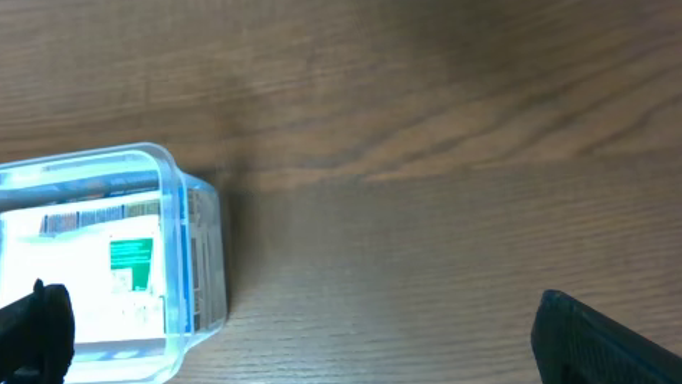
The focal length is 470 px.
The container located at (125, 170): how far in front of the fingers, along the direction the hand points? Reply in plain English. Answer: 0.192 m along the approach axis.
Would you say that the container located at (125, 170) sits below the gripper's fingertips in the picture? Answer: No.
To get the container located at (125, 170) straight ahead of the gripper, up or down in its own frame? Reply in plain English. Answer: Move down.
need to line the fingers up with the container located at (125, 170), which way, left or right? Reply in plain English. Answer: Left, no doubt.
